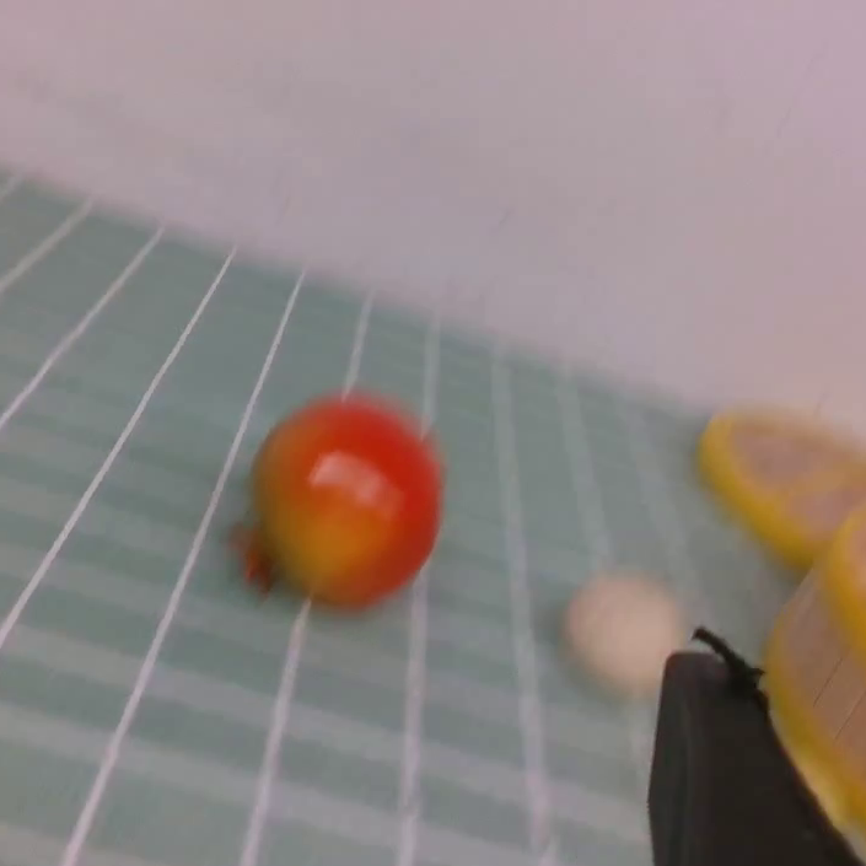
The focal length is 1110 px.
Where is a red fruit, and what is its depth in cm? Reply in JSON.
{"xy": [348, 477], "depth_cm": 40.5}
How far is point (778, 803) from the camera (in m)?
0.09
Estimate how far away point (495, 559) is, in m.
0.54
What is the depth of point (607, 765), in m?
0.44
